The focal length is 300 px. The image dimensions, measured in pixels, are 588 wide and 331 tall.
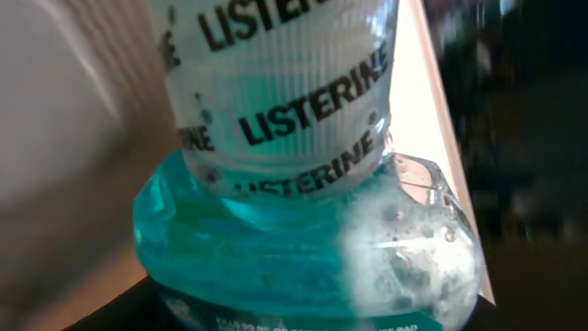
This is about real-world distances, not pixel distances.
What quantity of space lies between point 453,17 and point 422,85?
0.112 m

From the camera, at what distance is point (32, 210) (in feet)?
1.084

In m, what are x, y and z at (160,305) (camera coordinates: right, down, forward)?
(-0.033, 0.033, 0.071)

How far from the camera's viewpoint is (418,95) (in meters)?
0.529

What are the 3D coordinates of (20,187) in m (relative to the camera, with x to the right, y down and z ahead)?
(-0.295, 0.022, 0.316)

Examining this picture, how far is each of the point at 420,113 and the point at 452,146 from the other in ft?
0.303

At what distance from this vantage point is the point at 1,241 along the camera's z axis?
0.312m

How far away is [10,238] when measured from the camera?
0.317 meters

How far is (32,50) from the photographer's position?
33.6 cm

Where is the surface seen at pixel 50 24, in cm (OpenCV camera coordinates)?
(-29.3, -16.9, 35.2)

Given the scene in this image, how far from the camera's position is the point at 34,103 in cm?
33.0

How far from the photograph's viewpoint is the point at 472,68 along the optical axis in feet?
1.659

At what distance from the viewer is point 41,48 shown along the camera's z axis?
0.343 m

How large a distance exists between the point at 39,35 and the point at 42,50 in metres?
0.017

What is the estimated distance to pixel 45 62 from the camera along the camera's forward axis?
34.3 cm

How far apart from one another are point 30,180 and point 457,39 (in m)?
0.621
